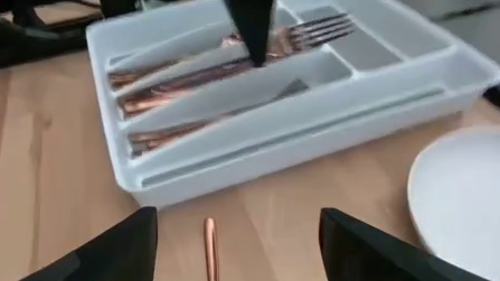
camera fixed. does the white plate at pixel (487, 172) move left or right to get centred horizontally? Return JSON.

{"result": "left"}

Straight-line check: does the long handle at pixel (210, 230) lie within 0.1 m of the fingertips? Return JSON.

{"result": false}

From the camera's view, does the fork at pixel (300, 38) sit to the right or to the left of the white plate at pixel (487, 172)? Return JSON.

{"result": "left"}

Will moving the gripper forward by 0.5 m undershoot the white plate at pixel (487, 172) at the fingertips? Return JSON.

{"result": false}

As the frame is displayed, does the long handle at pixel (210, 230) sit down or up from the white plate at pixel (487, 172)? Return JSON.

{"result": "down"}

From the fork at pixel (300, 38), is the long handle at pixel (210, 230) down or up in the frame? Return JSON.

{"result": "down"}

